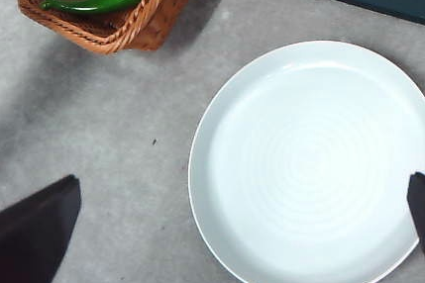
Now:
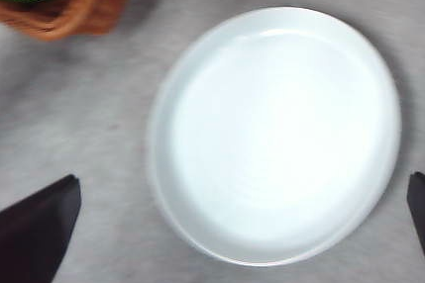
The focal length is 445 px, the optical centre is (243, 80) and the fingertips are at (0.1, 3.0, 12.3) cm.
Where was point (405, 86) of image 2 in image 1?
out of view
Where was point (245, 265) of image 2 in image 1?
out of view
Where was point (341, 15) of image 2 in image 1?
[388, 54]
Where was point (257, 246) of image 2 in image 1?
[288, 279]
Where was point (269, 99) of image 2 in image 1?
[310, 130]
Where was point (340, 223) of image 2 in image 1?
[376, 266]
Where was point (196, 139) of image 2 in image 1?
[235, 162]
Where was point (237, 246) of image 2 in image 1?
[268, 276]
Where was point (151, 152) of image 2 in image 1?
[189, 171]
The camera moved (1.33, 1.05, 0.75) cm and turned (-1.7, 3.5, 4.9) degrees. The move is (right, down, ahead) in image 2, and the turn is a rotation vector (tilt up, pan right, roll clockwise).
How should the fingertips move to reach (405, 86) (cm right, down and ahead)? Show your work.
Match in image 1: out of view, so can't triangulate
Depth: about 30.1 cm
Right of the camera = (x - centre x) * depth / focal length = (405 - 243) * 30.1 / 445 = 11.0 cm
Down from the camera = (y - centre y) * depth / focal length = (86 - 80) * 30.1 / 445 = 0.4 cm
From the fingertips = (right, down, depth) - fingertips = (11.0, 0.4, 30.1) - (0.1, 3.0, 12.3) = (10.9, -2.6, 17.8) cm
Is that point where the fingertips would close? no
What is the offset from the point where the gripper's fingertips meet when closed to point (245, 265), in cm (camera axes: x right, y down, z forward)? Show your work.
Match in image 1: out of view, so can't triangulate
Depth: about 28.5 cm
Right of the camera = (x - centre x) * depth / focal length = (245 - 243) * 28.5 / 445 = 0.1 cm
Down from the camera = (y - centre y) * depth / focal length = (265 - 80) * 28.5 / 445 = 11.8 cm
From the fingertips = (right, down, depth) - fingertips = (0.1, 11.8, 28.5) - (0.1, 3.0, 12.3) = (0.0, 8.8, 16.2) cm
Is that point where the fingertips would close? no
